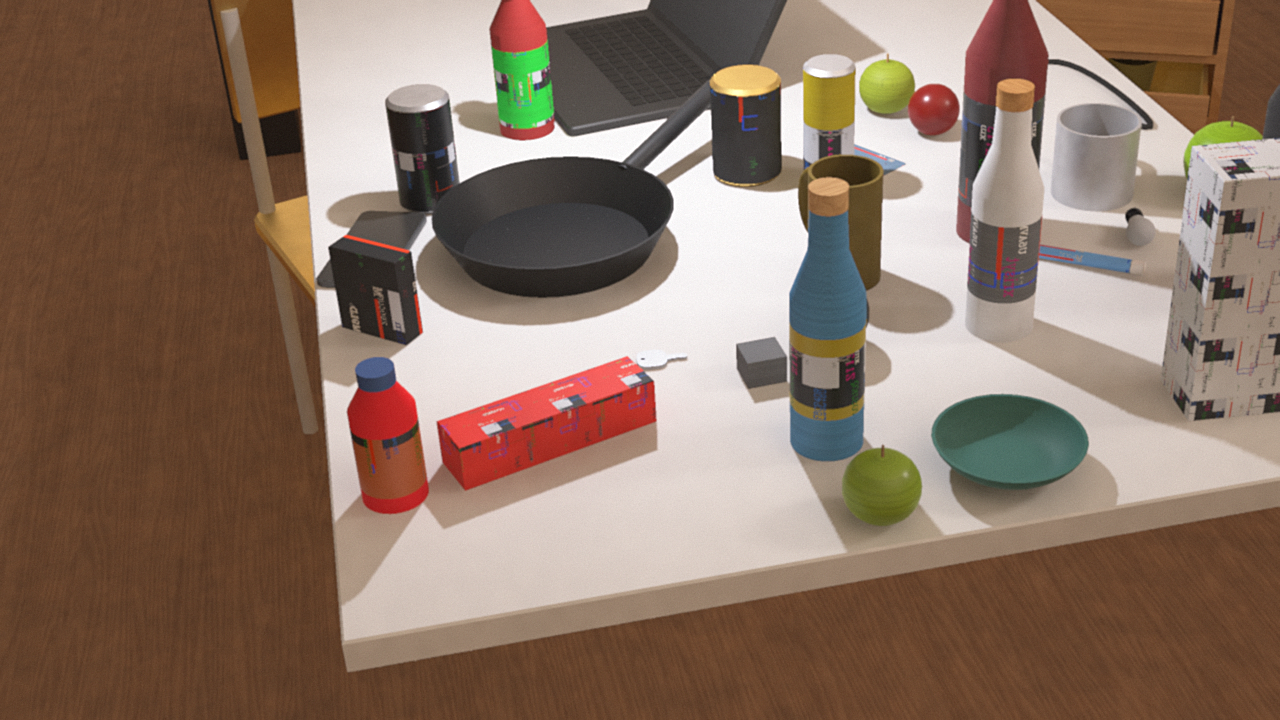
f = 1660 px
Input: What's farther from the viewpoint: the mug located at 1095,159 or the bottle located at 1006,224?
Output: the mug
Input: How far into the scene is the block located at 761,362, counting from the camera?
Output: 1.42 m
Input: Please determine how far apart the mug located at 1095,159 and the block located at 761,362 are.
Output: 0.45 m
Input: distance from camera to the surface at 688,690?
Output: 2.46 m
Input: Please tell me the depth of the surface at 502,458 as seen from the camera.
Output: 1.33 m
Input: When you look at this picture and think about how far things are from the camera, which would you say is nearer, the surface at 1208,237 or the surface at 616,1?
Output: the surface at 1208,237
